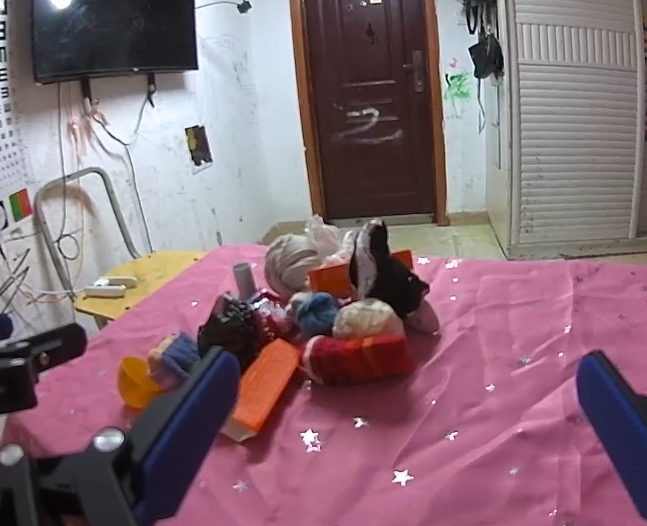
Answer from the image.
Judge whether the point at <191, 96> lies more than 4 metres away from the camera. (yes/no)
no
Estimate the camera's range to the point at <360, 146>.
2.58 metres
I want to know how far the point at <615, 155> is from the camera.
1.63 metres
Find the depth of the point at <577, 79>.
1.53 metres
